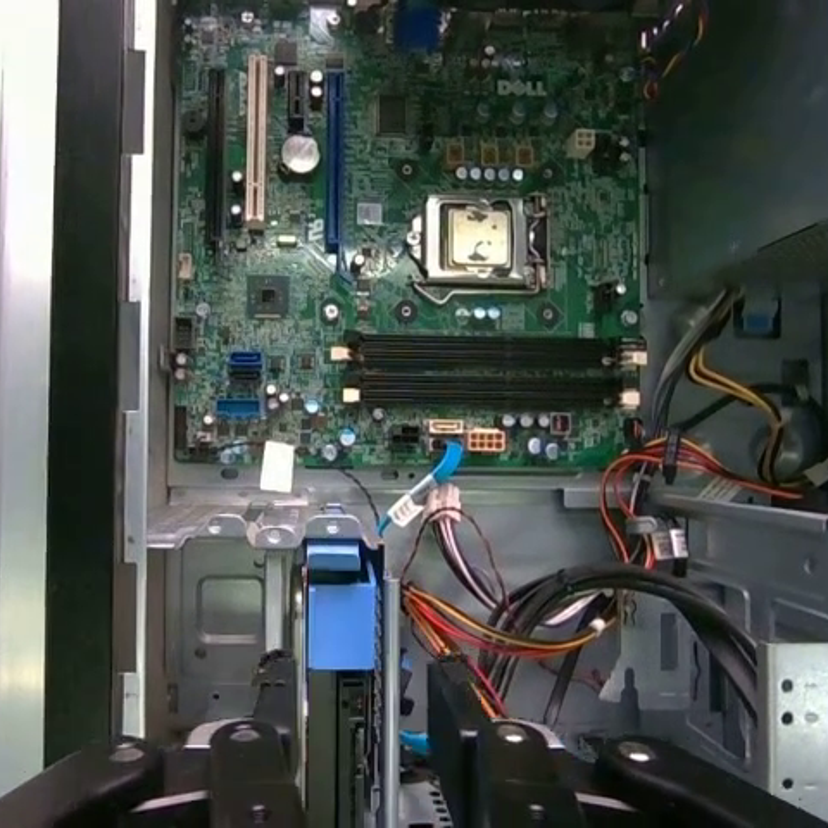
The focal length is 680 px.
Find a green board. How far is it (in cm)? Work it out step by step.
Pixel: (476, 116)
Edge pixels: (179, 233), (639, 241)
Span in pixels = √((639 − 179)² + (241 − 233)²) = 460 px
Real span ≈ 24.6 cm
Distance from the camera = focal length × real span / span in pixels = 680 × 24.6 / 460 = 36.4 cm
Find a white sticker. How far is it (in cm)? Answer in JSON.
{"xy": [278, 464], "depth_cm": 30.2}
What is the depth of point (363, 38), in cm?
36.3
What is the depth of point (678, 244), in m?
0.346
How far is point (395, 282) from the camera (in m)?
0.360
